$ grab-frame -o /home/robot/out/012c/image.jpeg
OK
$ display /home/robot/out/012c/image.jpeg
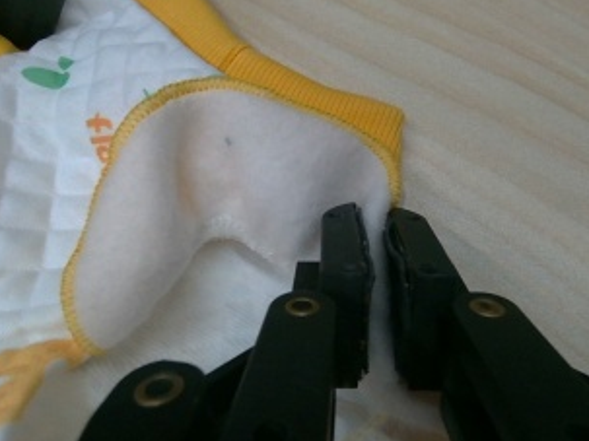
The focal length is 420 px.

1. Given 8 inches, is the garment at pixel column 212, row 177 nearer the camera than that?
yes
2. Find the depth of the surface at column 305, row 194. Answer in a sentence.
The surface at column 305, row 194 lies at roughly 3.8 inches from the camera.
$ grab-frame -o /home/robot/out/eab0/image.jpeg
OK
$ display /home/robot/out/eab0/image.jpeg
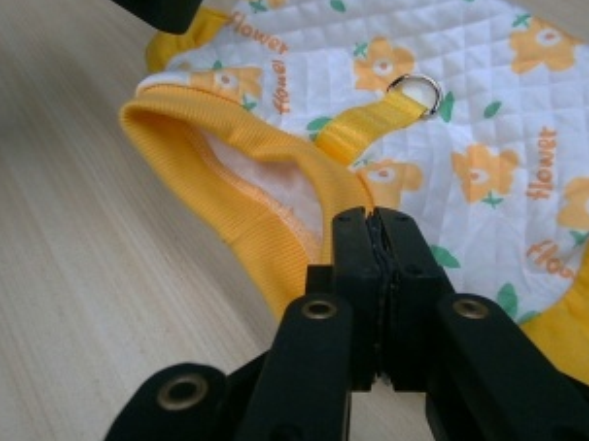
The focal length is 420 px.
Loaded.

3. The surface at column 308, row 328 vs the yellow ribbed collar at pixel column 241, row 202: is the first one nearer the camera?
yes
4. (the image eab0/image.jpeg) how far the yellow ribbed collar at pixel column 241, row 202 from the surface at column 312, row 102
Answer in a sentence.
As the crow flies, the yellow ribbed collar at pixel column 241, row 202 to the surface at column 312, row 102 is 2.3 inches.
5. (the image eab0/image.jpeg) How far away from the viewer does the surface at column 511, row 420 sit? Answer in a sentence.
The surface at column 511, row 420 has a depth from the camera of 1.9 inches.
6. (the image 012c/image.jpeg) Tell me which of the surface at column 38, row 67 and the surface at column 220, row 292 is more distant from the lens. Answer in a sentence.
Between the surface at column 38, row 67 and the surface at column 220, row 292, the more distant from the lens is the surface at column 38, row 67.
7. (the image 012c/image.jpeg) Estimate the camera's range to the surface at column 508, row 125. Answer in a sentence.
Measured from the camera, the surface at column 508, row 125 is 4.7 inches away.
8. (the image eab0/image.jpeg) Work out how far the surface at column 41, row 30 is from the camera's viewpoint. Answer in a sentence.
Along the camera's viewing axis, the surface at column 41, row 30 is 11.0 inches out.
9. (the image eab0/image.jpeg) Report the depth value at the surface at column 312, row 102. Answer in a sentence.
The distance between the lens and the surface at column 312, row 102 is 7.4 inches.
